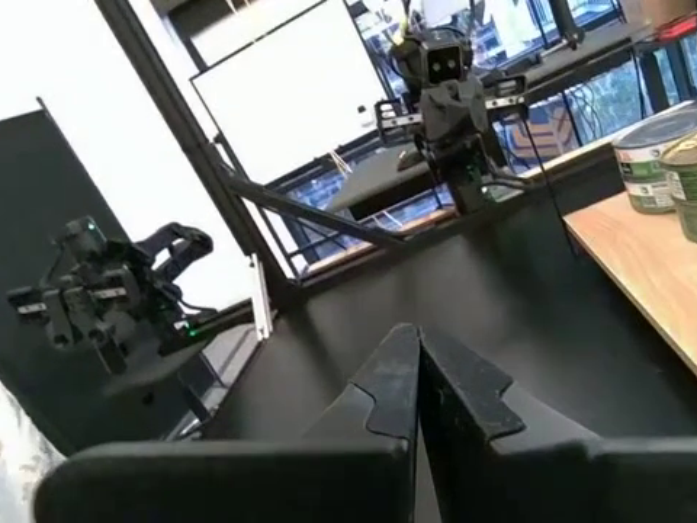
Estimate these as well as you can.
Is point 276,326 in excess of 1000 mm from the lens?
nope
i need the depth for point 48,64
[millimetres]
2303 mm
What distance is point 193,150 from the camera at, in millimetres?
759 mm
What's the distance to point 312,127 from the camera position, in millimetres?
3288 mm
